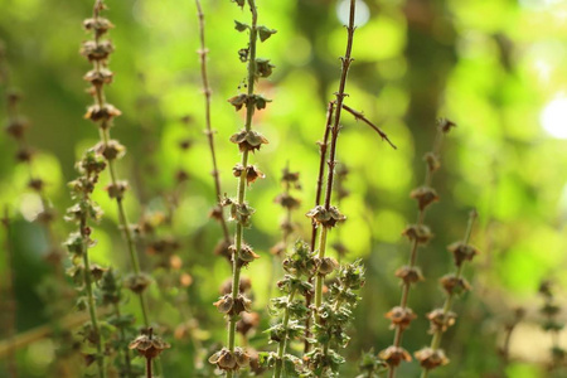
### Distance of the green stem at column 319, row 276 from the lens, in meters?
~0.353 meters

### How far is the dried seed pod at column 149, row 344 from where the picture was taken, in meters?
~0.347 meters

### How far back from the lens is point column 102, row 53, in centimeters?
~37.9 centimeters

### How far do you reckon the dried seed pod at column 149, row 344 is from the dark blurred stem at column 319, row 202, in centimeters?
~7.5 centimeters

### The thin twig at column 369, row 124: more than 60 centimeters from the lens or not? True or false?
false

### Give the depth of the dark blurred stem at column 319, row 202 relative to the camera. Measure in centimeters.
~37.4 centimeters

